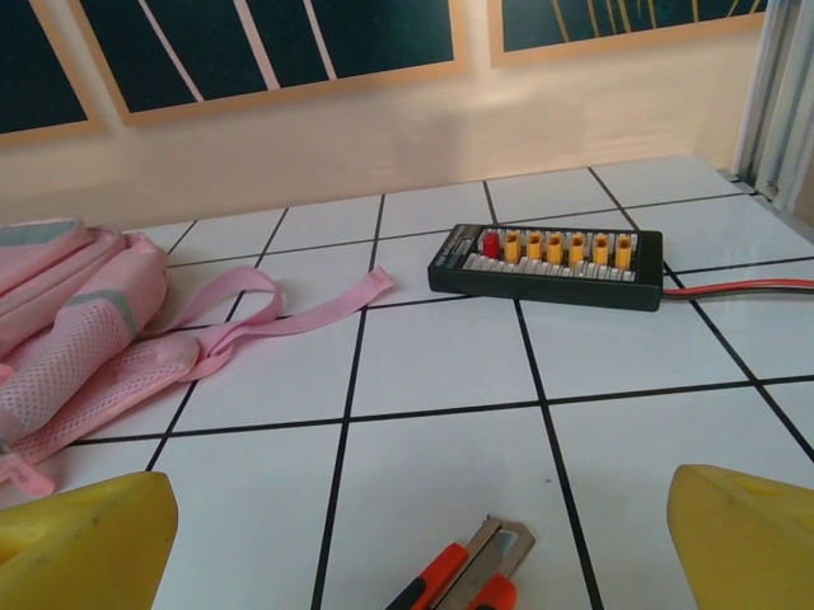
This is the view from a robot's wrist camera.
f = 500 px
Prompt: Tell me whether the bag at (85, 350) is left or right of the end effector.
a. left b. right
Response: a. left

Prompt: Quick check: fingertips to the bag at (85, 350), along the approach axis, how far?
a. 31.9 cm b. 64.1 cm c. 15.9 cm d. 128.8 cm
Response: c. 15.9 cm

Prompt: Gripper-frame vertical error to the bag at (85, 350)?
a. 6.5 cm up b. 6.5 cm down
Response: b. 6.5 cm down

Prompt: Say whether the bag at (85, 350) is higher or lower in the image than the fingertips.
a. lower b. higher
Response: b. higher

